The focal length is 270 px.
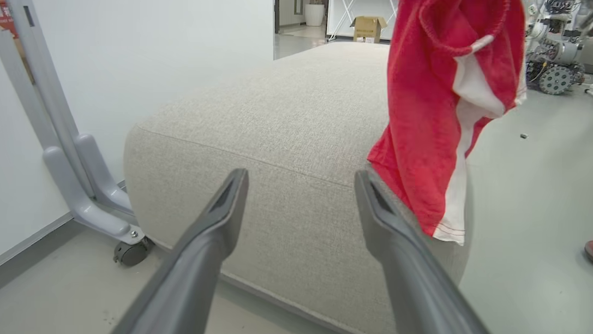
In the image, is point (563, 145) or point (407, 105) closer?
point (407, 105)

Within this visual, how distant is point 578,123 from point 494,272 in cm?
151.1

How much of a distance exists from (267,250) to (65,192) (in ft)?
1.709

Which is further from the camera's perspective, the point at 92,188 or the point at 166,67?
the point at 166,67

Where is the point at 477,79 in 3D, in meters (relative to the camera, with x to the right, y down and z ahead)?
(0.165, -0.080, 0.241)

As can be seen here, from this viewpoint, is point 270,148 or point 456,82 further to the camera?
point 270,148

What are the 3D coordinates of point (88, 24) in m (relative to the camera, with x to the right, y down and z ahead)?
(-0.441, -0.302, 0.540)

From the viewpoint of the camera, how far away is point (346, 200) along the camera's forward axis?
0.988 feet

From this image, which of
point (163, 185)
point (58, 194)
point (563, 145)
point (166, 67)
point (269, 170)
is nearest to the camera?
point (269, 170)

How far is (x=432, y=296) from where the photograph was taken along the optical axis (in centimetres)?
6.1

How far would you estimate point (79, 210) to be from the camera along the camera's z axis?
0.591m

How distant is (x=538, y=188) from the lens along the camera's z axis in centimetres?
89.6

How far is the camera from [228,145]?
14.27 inches

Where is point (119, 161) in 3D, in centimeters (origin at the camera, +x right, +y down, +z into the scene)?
(-46.1, -1.5, 68.3)

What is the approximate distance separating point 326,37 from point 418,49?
4.022 m

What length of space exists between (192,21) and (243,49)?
294 mm

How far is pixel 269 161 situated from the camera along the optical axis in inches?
13.29

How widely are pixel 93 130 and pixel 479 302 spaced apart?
92.2 centimetres

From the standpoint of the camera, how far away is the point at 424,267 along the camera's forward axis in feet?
0.221

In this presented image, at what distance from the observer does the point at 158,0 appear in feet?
2.222

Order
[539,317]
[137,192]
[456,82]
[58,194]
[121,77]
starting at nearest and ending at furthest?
[456,82]
[137,192]
[539,317]
[58,194]
[121,77]

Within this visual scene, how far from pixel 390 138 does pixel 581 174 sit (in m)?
1.202

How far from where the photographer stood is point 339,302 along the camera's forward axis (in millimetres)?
345
